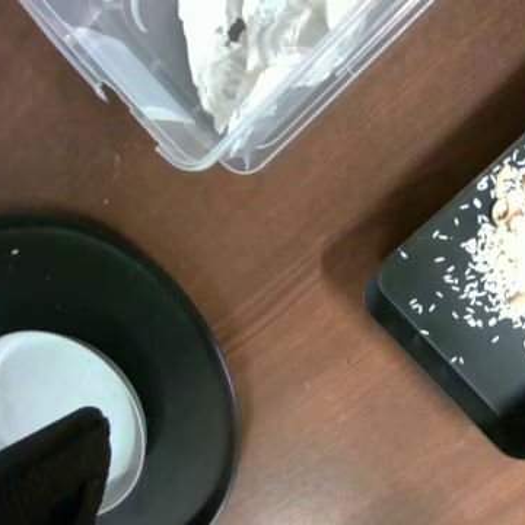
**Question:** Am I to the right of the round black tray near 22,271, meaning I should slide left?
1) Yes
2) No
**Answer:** 1)

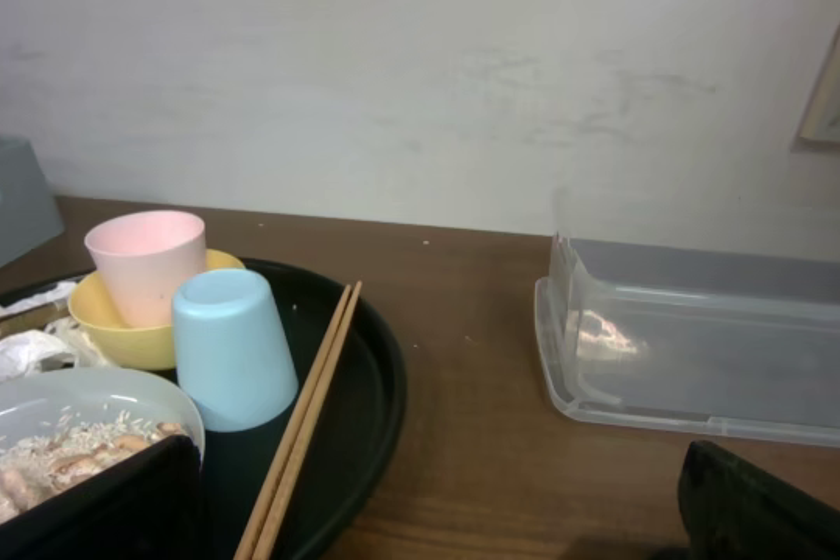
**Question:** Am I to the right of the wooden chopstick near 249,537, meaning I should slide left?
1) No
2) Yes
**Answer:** 2)

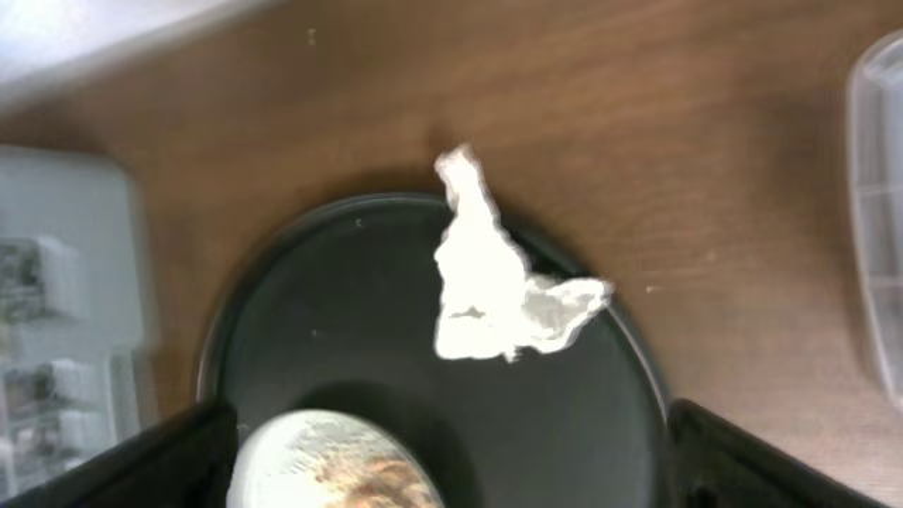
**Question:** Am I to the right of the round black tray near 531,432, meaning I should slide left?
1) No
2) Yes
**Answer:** 1)

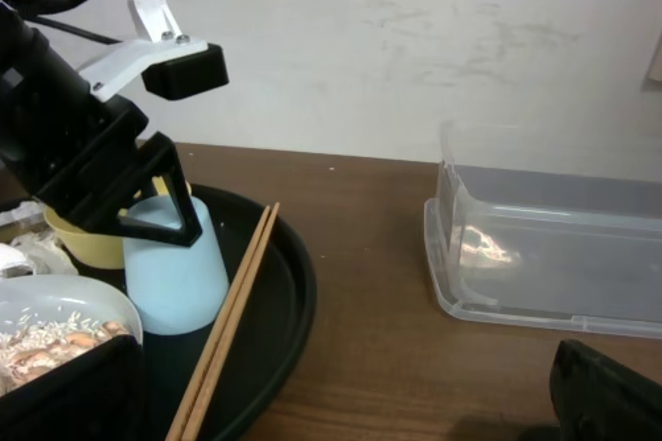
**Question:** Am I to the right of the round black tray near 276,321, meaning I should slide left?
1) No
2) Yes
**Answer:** 2)

